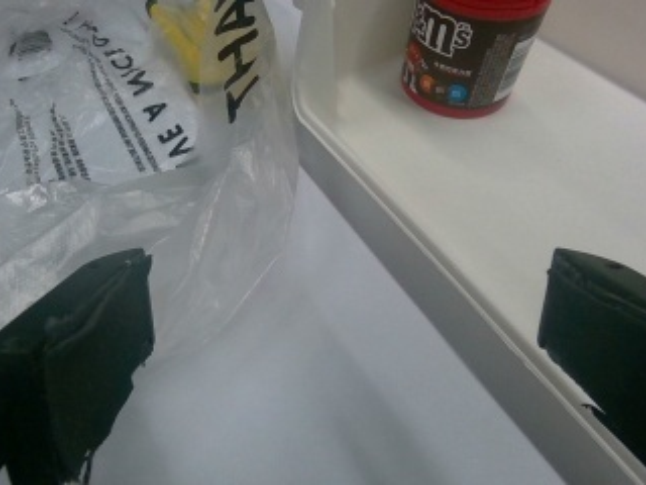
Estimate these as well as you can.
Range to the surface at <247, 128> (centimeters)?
Its depth is about 19.6 cm.

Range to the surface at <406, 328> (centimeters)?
Its depth is about 17.9 cm.

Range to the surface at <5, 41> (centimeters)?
Its depth is about 27.4 cm.

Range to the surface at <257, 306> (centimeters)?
Its depth is about 18.2 cm.

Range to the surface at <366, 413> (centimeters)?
Its depth is about 16.0 cm.

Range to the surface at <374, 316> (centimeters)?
Its depth is about 18.1 cm.

